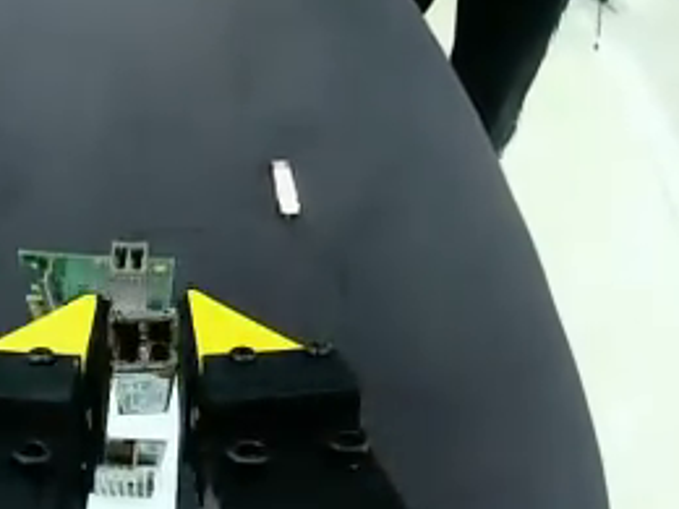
What distance is the surface at column 421, row 97 from the camera at?
A: 53.1 centimeters
B: 113.8 centimeters
C: 243.6 centimeters
D: 24.8 centimeters
A: 53.1 centimeters

What distance is the surface at column 463, row 437 from the camera at?
A: 269.9 centimeters
B: 70.6 centimeters
C: 138.1 centimeters
D: 36.1 centimeters
D: 36.1 centimeters

What distance is the surface at column 220, row 429 from the camera at?
A: 26.3 centimeters
B: 8.3 centimeters
C: 14.8 centimeters
D: 4.6 centimeters
B: 8.3 centimeters

What distance is the surface at column 163, row 184 from the camera at?
A: 40.8 centimeters
B: 22.6 centimeters
A: 40.8 centimeters

What distance is the surface at column 330, row 324 from the camera at?
A: 38.2 centimeters
B: 17.7 centimeters
A: 38.2 centimeters

